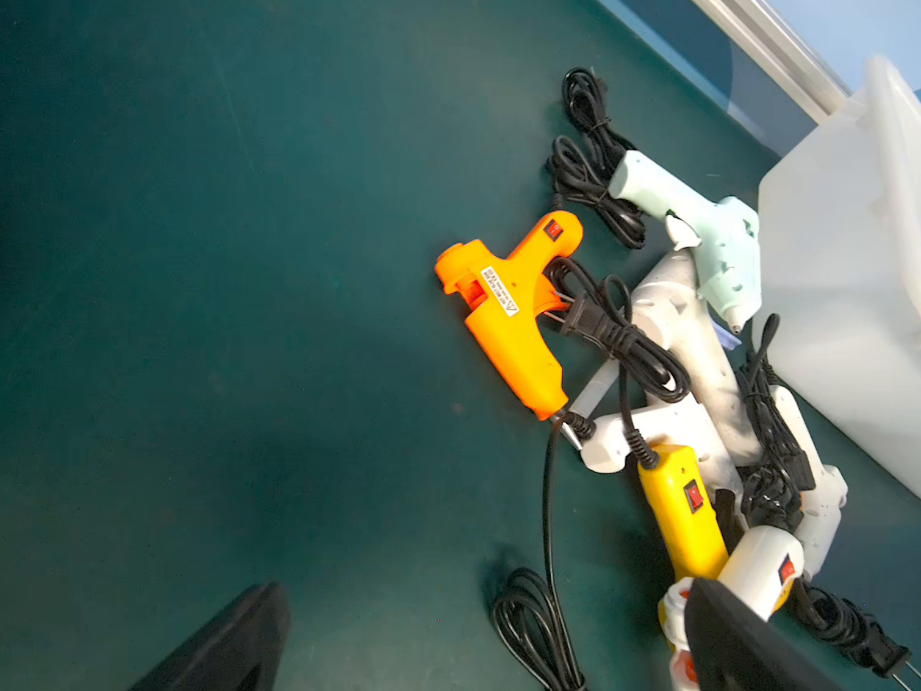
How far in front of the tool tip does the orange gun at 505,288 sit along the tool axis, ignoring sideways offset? The orange gun at 505,288: 139 millimeters.
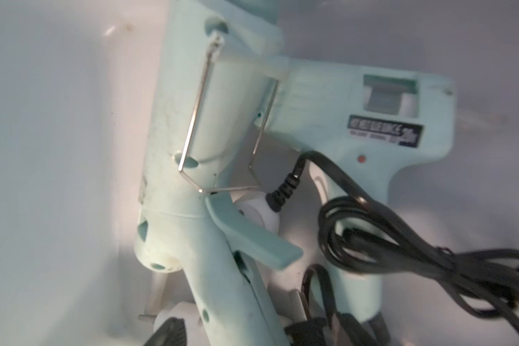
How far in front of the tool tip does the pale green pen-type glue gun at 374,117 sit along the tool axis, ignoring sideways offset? The pale green pen-type glue gun at 374,117: 36 millimeters.
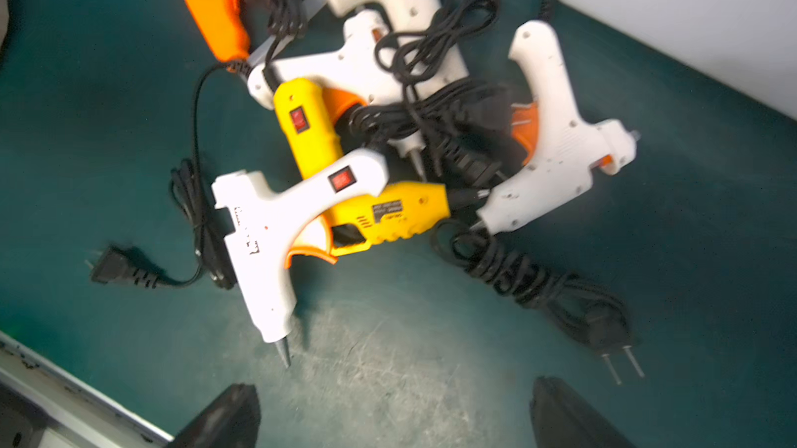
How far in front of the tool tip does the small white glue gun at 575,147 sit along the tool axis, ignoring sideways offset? The small white glue gun at 575,147: 152 millimeters.
